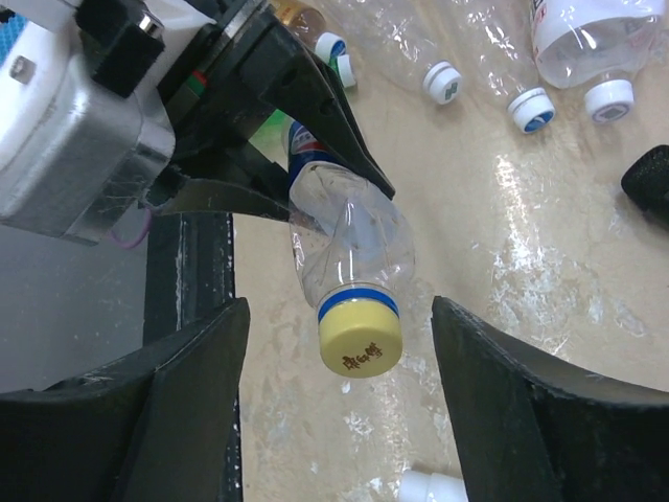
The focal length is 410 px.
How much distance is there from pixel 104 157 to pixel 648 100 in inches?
15.59

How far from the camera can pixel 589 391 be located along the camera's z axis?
67 mm

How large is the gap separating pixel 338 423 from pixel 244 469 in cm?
9.9

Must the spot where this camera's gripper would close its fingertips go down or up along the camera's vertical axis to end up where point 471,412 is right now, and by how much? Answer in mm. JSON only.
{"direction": "down", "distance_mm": 21}

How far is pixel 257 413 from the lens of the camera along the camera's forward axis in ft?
1.224

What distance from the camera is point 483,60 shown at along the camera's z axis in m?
0.361

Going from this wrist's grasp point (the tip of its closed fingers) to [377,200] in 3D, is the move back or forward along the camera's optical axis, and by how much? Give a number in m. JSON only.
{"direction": "forward", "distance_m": 0.029}

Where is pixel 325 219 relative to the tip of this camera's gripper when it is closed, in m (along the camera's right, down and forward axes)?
(-0.006, -0.034, 0.027)

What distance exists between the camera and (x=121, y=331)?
1.471ft

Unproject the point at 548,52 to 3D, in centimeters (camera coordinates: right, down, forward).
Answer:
(15.9, -15.8, 31.4)

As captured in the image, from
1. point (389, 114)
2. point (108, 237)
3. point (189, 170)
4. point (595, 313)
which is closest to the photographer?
point (189, 170)

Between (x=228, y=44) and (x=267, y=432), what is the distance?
323mm

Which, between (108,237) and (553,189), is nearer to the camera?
(553,189)

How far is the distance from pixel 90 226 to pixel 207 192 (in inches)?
2.63

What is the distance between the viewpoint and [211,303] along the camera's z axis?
42.0cm

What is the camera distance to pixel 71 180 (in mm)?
93

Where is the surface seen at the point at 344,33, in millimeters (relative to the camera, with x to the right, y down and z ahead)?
(2, -247, 452)

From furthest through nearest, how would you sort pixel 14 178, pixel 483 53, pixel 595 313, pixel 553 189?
pixel 483 53 → pixel 553 189 → pixel 595 313 → pixel 14 178

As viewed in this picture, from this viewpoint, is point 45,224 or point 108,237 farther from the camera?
point 108,237

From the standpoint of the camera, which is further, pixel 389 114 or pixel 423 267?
pixel 389 114

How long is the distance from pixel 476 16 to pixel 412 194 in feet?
0.540

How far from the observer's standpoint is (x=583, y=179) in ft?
1.080

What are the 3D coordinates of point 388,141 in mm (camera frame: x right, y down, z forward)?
(45, -114, 404)

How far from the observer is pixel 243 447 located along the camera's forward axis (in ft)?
1.211

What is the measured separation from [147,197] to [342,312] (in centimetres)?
8.4

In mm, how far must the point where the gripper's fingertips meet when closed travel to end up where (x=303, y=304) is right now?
242

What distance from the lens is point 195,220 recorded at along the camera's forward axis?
45.8 cm
